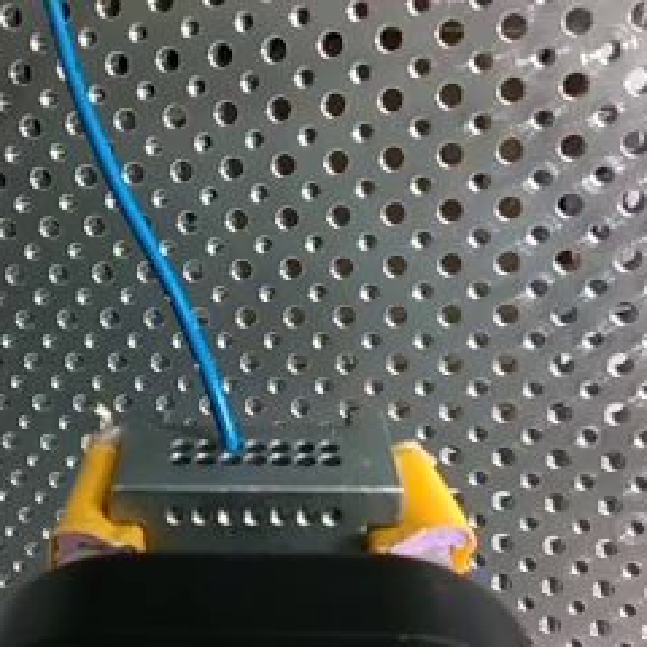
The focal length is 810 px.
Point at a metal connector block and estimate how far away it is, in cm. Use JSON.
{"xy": [292, 494], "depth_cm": 11.0}
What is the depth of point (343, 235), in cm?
30.8
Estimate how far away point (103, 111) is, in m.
0.31
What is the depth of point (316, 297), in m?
0.32
